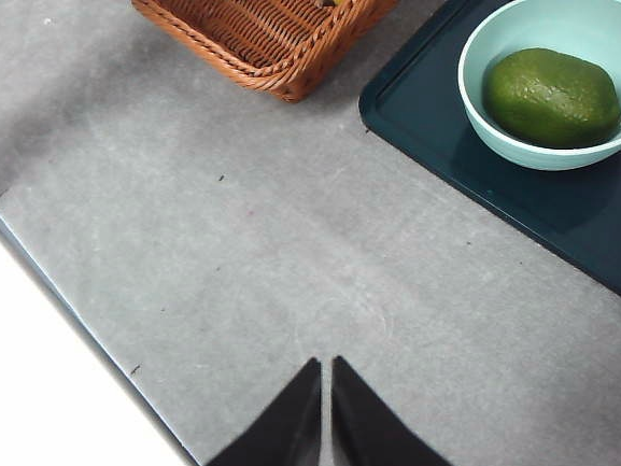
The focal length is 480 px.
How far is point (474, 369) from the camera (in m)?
0.296
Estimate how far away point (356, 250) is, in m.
0.339
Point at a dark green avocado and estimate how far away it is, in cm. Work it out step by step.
Pixel: (551, 98)
Edge pixels: (484, 79), (620, 121)
Size in the image = √((620 - 484)² + (121 - 79)²) = 142 px
Physical size ≈ 8.4 cm
Distance from the camera = focal length × physical size / size in the image = 480 × 8.4 / 142 = 28.4 cm
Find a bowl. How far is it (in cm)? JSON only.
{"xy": [477, 74], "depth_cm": 31.4}
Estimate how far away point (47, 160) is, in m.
0.434
